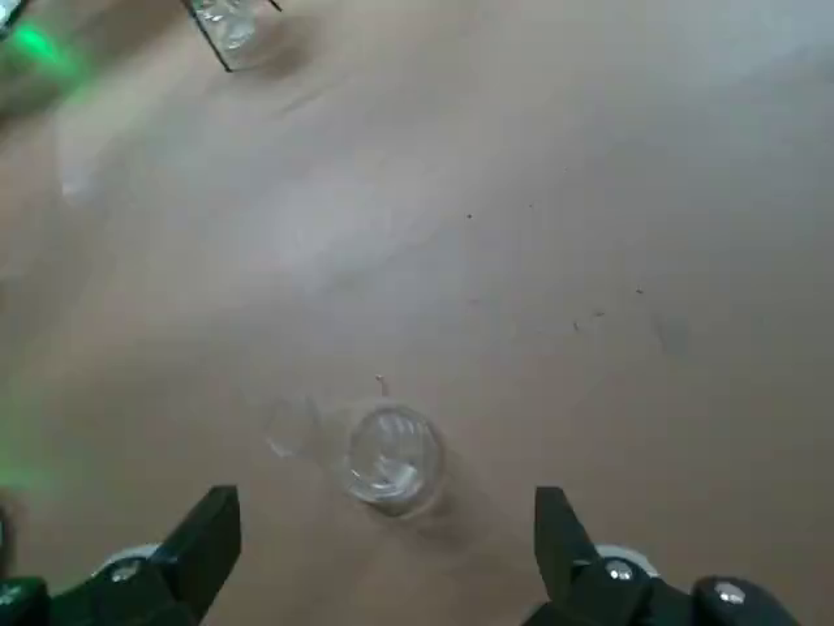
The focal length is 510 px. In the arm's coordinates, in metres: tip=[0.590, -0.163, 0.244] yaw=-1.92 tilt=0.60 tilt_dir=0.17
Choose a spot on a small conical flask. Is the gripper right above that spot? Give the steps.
Small conical flask: at (394, 459)
Spot straight below the gripper: (518, 510)
Error right in the picture ~ -0.093 m
Error up in the picture ~ 0.040 m
Picture right, in the arm's axes = (cos(yaw), sin(yaw)) = (cos(-1.92), sin(-1.92)) = (-0.342, -0.940)
Picture up, in the arm's axes = (-sin(yaw), cos(yaw)) = (0.940, -0.342)
Move = error right * picture right + error up * picture up = -0.093 * (-0.342, -0.940) + 0.040 * (0.940, -0.342) = (0.069, 0.074) m
Goal = tip + move = (0.590, -0.163) + (0.069, 0.074) = (0.659, -0.089) m
Distance to move = sqrt(0.069**2 + 0.074**2) = 0.101 m
Lined up (within 0.02 m)? 0.101 >= 0.02, so no
